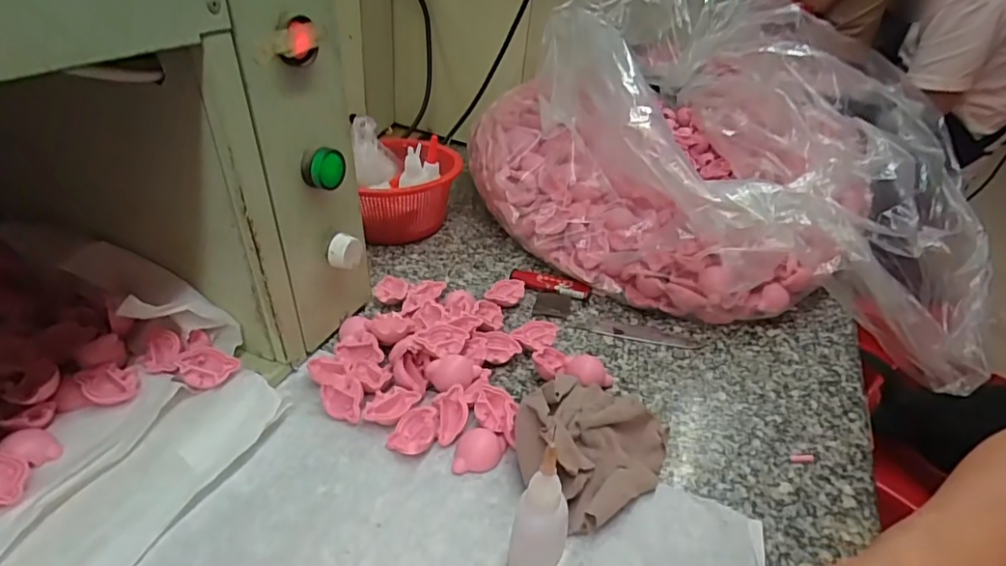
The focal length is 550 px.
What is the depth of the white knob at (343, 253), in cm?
40.6
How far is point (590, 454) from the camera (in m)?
0.326
